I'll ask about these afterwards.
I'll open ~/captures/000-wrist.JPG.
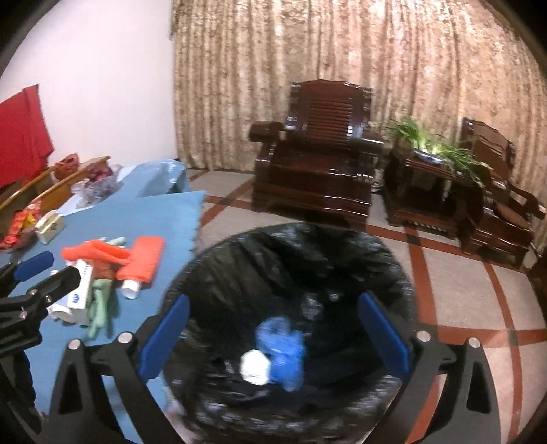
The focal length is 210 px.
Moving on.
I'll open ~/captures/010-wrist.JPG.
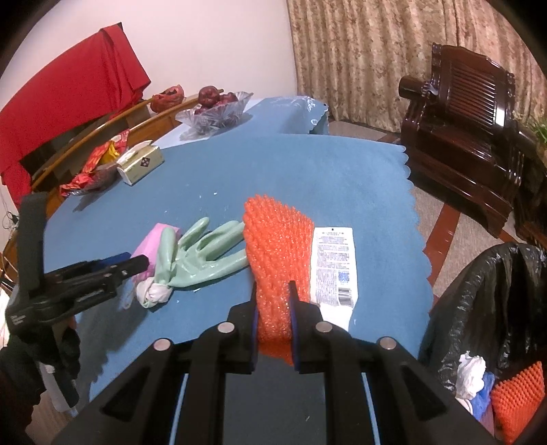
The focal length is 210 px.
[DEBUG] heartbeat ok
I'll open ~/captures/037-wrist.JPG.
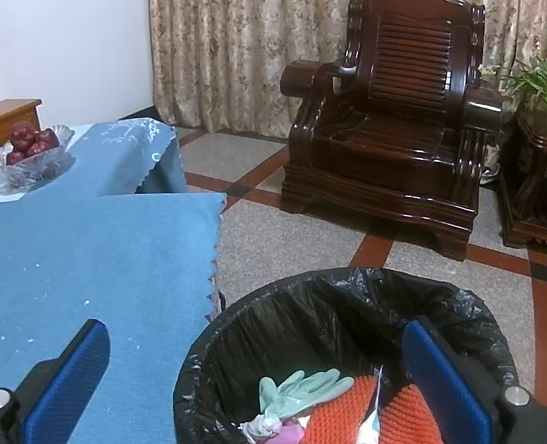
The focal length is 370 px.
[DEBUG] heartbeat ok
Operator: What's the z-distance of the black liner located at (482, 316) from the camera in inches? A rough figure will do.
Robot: 14 in
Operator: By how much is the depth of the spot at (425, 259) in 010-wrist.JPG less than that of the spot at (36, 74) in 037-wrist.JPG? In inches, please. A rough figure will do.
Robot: 59 in
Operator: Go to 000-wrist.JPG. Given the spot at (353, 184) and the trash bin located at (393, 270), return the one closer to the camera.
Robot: the trash bin located at (393, 270)
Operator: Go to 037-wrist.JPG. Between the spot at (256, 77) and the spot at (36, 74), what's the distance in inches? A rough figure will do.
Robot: 56 in
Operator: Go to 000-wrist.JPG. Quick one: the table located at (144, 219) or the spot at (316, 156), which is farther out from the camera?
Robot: the spot at (316, 156)
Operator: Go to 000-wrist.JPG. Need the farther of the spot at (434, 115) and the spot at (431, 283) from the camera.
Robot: the spot at (434, 115)
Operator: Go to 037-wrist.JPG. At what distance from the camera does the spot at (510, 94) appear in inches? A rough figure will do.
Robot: 58 in
